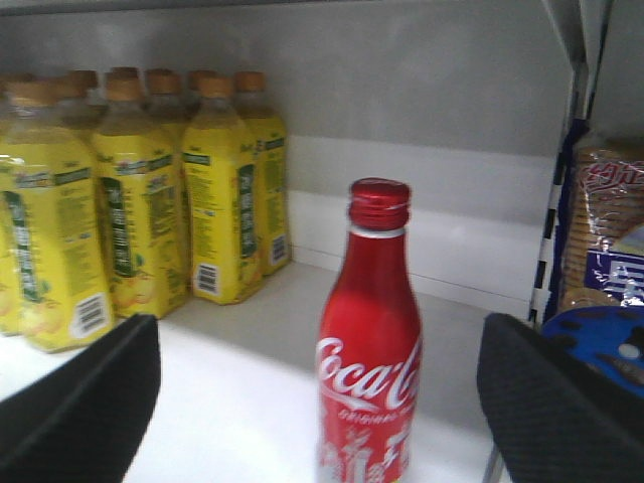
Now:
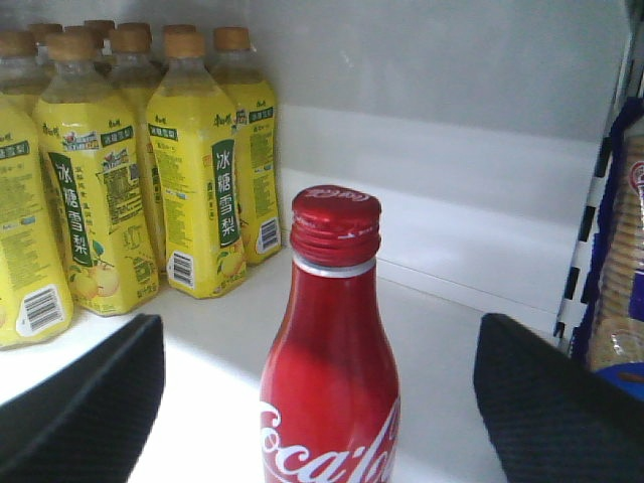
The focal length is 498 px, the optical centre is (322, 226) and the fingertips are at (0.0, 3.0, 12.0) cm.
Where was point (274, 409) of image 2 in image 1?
[336, 339]
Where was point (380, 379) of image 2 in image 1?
[411, 315]
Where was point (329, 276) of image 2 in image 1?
[377, 237]
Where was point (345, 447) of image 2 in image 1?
[389, 362]
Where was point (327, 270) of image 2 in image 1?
[375, 233]
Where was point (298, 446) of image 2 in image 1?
[356, 364]
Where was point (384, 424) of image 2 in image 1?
[413, 350]
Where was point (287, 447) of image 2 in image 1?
[347, 366]
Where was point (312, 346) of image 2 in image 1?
[364, 290]
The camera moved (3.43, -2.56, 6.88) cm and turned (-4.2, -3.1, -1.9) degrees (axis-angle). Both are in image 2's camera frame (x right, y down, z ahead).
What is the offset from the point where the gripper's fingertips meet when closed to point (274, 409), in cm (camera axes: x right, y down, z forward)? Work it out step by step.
Same point in image 1: (336, 339)
Lens distortion: small
Without the rotation = (336, 339) rotated by (4.2, 3.1, 1.9) degrees = (360, 302)
Disparity in y = 302 - 409 = -107 px
Pixels from centre = 302 - 226 = 76 px
Depth = (focal length * move down - pixels from centre * move ahead) / disparity = (498 * (-2.56) - 76 * 6.88) / (-107) = (-1274.88 - 522.88) / (-107) = -1797.76 / (-107) = 16.8 cm
Right of the camera = (x - centre x) * depth / focal length = (274 - 322) * 16.8 / 498 = -1.6 cm
Down from the camera = (y - centre y) * depth / focal length = (409 - 226) * 16.8 / 498 = 6.2 cm
From the fingertips = (right, down, depth) - fingertips = (-1.6, 6.2, 16.8) - (0.0, 3.0, 12.0) = (-1.6, 3.2, 4.8) cm
If I closed now, would that point be between the fingertips? no
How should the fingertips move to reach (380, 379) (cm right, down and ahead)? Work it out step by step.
Same point in image 1: (411, 315)
Lens distortion: small
Without the rotation = (411, 315) rotated by (4.2, 3.1, 1.9) degrees = (436, 282)
Disparity in y = 282 - 379 = -97 px
Pixels from centre = 282 - 226 = 56 px
Depth = (focal length * move down - pixels from centre * move ahead) / disparity = (498 * (-2.56) - 56 * 6.88) / (-97) = (-1274.88 - 385.28) / (-97) = -1660.16 / (-97) = 17.1 cm
Right of the camera = (x - centre x) * depth / focal length = (380 - 322) * 17.1 / 498 = 2.0 cm
Down from the camera = (y - centre y) * depth / focal length = (379 - 226) * 17.1 / 498 = 5.3 cm
From the fingertips = (right, down, depth) - fingertips = (2.0, 5.3, 17.1) - (0.0, 3.0, 12.0) = (2.0, 2.3, 5.1) cm
If I closed now, would that point be between the fingertips? no
